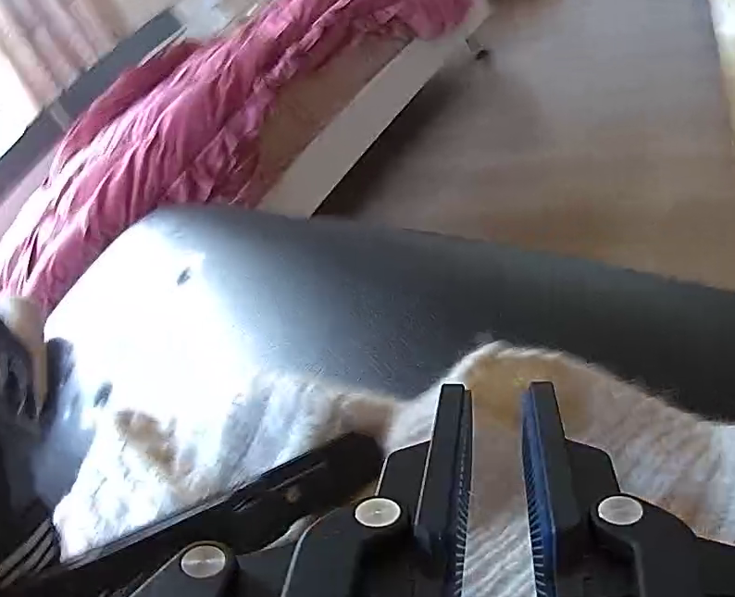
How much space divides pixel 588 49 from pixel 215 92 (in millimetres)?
1126

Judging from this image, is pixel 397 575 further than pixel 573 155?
No

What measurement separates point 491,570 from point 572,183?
1.154 meters

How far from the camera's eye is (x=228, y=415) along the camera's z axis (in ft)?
0.844

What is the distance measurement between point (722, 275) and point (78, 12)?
3276mm

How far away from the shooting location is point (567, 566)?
6.8cm

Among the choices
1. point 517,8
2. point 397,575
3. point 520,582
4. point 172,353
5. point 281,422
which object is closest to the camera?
point 397,575

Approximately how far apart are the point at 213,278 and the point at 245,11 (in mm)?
3371

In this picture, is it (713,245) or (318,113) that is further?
(318,113)

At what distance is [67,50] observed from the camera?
2.611 meters

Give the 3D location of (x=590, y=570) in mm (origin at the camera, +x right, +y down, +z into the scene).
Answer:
(28, 38, 67)

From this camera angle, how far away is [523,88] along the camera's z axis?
1.586 meters

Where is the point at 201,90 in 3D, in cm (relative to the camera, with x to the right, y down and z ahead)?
(-40.9, -47.3, 123.6)

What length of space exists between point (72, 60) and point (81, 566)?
3.289m

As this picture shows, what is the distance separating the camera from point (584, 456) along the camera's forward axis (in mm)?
89

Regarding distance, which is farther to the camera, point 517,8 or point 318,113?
point 517,8

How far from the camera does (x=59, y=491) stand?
1.205 feet

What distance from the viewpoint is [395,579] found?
0.071m

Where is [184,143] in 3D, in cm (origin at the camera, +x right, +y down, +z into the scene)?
(-41.2, -32.7, 116.9)

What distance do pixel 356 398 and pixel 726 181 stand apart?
99.7 centimetres

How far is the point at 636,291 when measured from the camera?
0.196 metres

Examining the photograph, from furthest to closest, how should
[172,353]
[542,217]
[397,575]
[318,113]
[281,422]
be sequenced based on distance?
[318,113]
[542,217]
[172,353]
[281,422]
[397,575]

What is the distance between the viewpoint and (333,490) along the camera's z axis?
17.9 cm
